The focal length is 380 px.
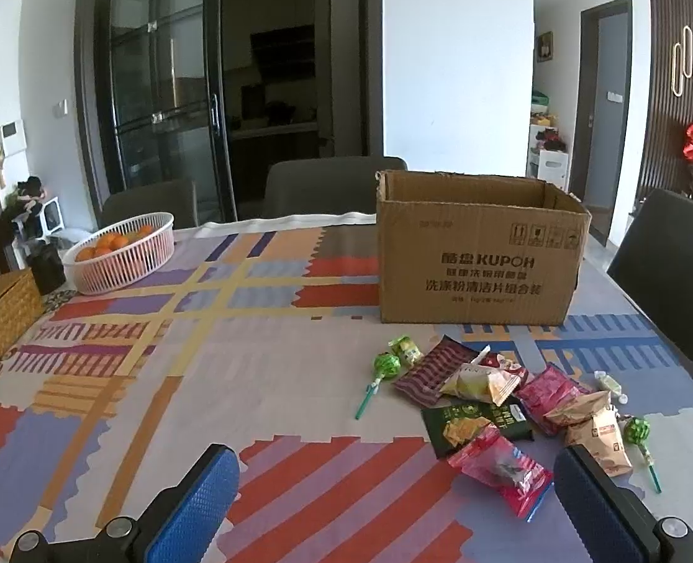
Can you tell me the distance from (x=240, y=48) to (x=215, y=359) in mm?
3746

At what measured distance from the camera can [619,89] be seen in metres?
2.485

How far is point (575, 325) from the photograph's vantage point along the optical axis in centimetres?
41.5

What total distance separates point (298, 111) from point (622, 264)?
3240 millimetres

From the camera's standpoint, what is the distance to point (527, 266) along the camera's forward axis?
382 millimetres

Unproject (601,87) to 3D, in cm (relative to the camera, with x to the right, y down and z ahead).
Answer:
(227.4, -196.1, 268.1)

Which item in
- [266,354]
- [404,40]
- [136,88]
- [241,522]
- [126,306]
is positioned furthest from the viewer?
[136,88]

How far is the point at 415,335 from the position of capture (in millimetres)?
423

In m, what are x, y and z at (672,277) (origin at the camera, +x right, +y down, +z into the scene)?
(0.727, -0.041, 0.634)

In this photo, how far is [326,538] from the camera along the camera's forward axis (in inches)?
8.55

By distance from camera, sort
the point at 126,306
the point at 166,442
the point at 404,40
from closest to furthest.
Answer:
the point at 166,442 < the point at 126,306 < the point at 404,40

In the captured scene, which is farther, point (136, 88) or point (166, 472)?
point (136, 88)

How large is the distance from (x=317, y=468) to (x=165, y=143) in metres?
1.899

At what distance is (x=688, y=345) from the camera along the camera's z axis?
1.847 feet

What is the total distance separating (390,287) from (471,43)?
4.397ft

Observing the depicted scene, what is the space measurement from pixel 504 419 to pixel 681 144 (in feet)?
9.291

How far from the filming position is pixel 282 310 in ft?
1.626

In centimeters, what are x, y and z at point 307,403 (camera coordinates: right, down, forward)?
(-3.8, 11.2, 34.0)

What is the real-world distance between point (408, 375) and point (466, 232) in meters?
0.156

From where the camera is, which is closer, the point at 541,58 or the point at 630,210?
the point at 630,210

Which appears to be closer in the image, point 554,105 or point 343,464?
point 343,464

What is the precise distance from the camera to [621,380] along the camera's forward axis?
0.319 meters

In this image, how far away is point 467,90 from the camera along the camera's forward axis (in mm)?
1344
